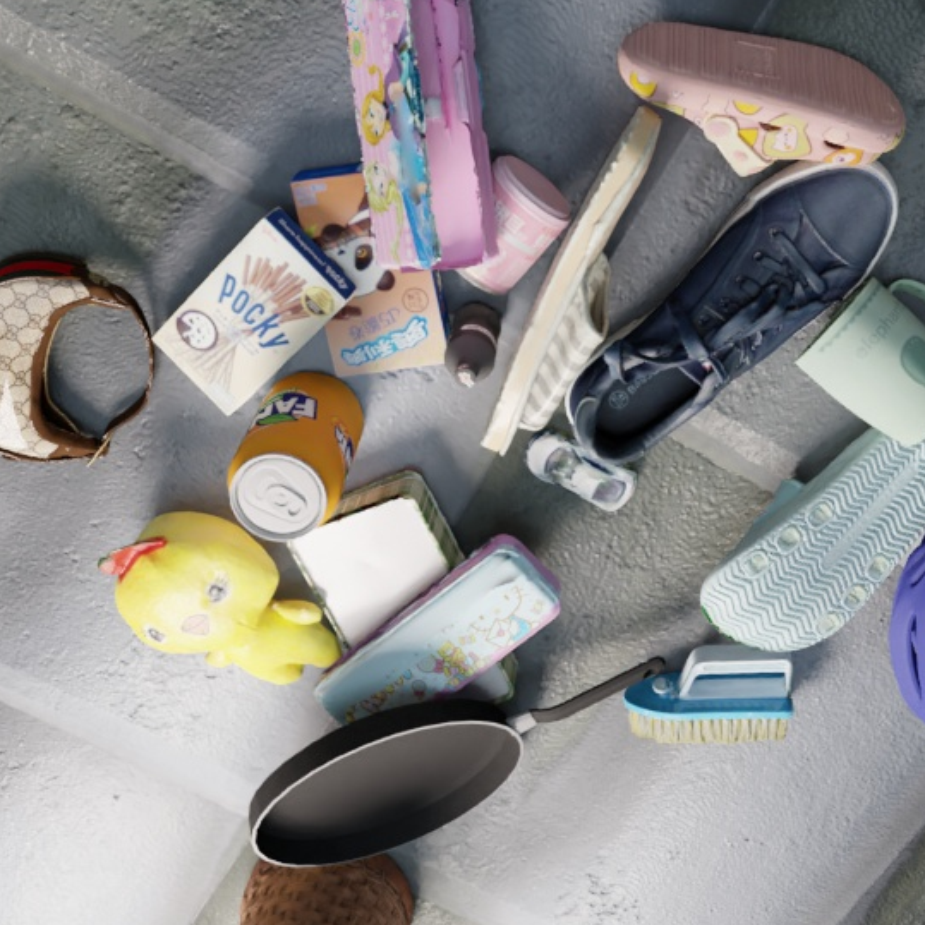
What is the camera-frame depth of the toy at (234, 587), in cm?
123.2
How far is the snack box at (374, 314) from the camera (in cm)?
113.6
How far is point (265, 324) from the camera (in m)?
1.12
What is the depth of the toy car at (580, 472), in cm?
120.7
